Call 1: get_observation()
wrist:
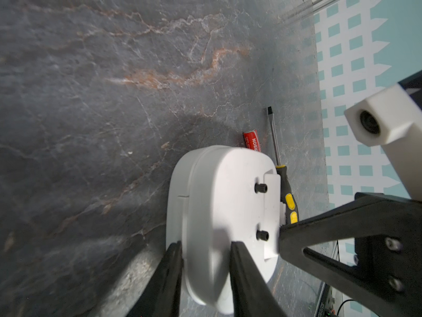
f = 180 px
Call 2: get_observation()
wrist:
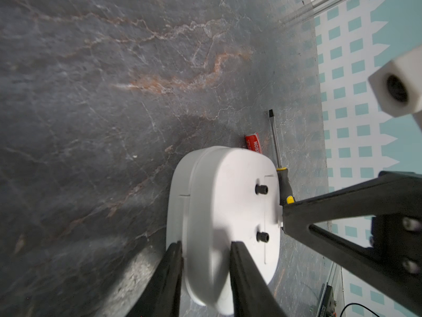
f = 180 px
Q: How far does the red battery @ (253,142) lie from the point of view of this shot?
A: about 7.3 in
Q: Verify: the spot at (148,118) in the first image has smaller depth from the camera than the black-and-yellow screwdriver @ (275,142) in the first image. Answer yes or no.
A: yes
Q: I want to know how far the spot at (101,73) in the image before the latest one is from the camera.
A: about 3.4 in
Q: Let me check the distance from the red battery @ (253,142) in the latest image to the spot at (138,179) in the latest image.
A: about 4.9 in
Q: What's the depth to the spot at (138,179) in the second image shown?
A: about 3.9 in
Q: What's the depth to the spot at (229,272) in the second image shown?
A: about 3.9 in
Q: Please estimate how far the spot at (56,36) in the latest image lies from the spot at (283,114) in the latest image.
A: about 11.1 in
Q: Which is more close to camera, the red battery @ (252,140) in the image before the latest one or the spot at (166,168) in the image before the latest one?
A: the spot at (166,168) in the image before the latest one
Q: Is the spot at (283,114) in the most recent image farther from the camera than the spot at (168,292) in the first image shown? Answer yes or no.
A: yes
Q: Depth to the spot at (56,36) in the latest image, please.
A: about 2.9 in
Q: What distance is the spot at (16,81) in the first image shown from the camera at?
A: about 2.5 in
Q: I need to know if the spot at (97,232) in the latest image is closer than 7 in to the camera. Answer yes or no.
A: yes
